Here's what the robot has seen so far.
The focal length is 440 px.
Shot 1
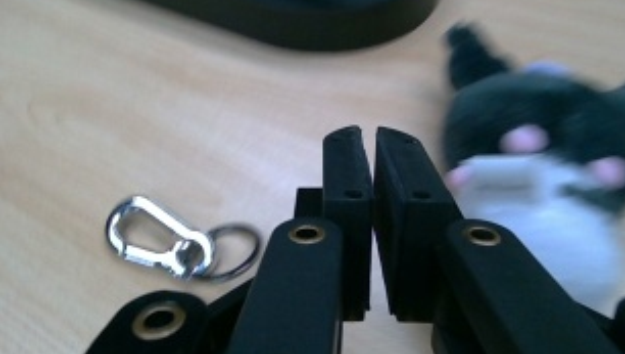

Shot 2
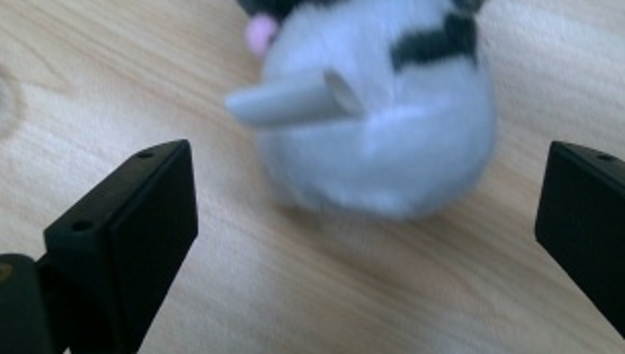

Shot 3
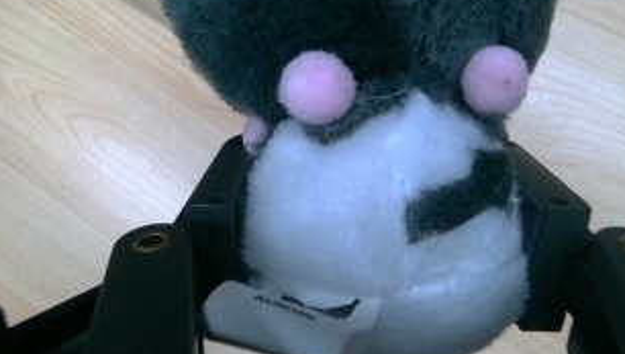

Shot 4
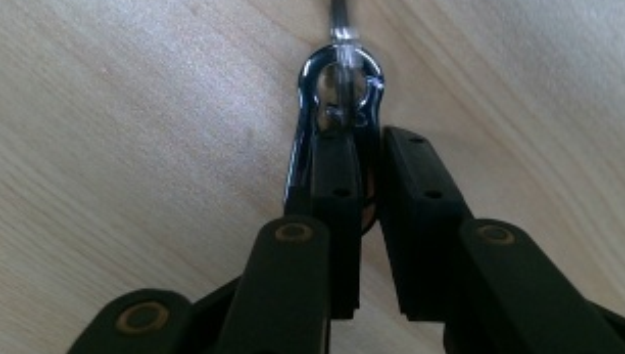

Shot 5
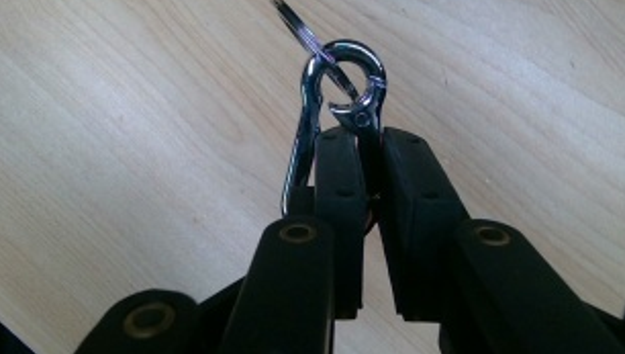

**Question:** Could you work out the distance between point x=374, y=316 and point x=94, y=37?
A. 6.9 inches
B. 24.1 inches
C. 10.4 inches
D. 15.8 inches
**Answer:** A. 6.9 inches

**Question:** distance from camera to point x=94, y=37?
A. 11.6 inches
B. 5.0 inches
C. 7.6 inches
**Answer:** C. 7.6 inches

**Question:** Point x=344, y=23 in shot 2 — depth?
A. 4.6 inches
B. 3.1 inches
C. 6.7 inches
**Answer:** B. 3.1 inches

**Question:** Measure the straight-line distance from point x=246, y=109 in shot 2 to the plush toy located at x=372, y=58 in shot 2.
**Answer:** 0.9 inches.

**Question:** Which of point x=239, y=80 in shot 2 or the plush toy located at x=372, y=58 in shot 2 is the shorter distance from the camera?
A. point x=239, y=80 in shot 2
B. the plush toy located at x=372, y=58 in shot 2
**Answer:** B. the plush toy located at x=372, y=58 in shot 2

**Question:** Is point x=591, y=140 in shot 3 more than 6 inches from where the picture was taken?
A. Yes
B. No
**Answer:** A. Yes

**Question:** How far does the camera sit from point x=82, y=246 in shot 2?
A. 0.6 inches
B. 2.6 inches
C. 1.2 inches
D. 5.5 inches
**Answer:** B. 2.6 inches

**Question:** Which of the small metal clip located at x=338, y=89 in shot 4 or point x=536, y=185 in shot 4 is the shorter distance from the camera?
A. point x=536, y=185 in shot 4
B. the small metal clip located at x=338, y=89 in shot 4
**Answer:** B. the small metal clip located at x=338, y=89 in shot 4

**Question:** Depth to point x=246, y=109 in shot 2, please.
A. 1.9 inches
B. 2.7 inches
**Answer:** B. 2.7 inches

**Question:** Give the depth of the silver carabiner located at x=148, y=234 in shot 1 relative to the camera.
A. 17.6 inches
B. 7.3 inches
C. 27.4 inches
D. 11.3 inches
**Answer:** B. 7.3 inches

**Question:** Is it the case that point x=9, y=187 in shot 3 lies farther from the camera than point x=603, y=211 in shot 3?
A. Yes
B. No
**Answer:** A. Yes

